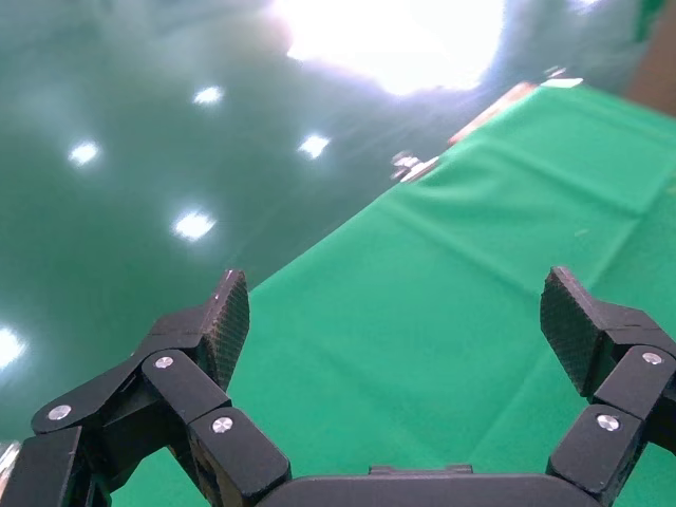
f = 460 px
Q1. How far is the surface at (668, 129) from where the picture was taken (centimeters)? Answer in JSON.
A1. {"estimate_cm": 83.2}

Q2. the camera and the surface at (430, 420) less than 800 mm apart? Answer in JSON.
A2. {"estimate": true}

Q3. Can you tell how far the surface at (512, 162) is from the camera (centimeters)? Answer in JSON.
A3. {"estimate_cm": 75.3}

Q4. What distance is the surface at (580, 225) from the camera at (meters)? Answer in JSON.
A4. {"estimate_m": 0.666}

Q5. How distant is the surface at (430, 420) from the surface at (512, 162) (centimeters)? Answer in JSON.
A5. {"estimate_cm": 46.6}

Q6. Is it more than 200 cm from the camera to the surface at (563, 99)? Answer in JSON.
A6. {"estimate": false}

